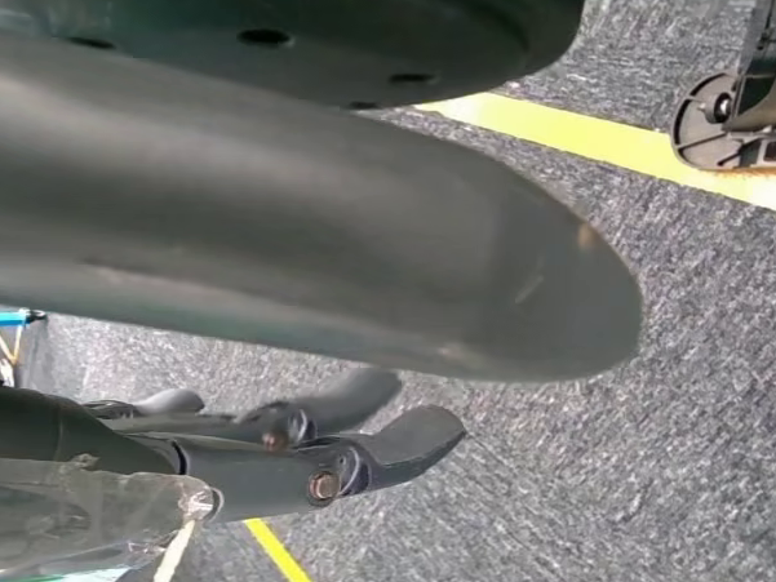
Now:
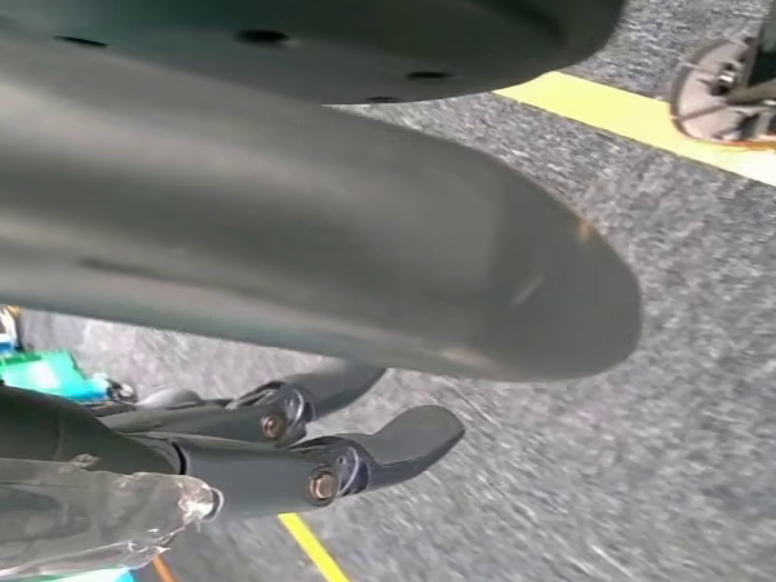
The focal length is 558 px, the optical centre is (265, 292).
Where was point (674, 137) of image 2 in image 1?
[676, 167]
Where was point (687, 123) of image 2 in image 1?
[688, 152]
